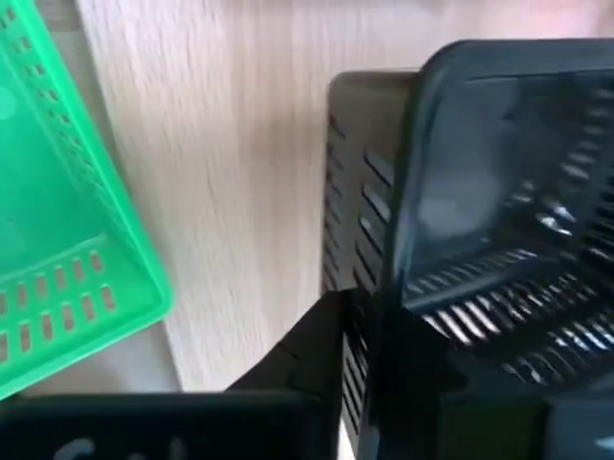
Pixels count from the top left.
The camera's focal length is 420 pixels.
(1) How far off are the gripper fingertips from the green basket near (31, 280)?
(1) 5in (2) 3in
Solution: 1
